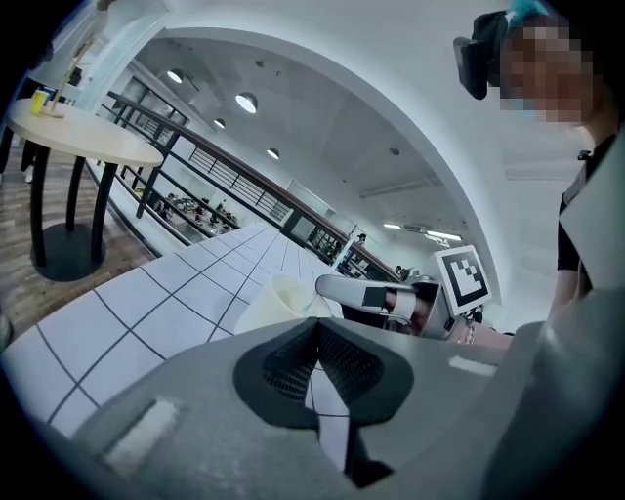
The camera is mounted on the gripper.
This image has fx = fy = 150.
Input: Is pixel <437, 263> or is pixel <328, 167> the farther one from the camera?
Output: Pixel <328, 167>.
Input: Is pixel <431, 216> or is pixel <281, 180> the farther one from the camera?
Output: Pixel <281, 180>.
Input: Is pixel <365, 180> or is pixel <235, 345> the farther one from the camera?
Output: Pixel <365, 180>.
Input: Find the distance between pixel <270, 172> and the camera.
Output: Approximately 5.09 metres.
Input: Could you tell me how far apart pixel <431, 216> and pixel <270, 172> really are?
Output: Approximately 5.77 metres.
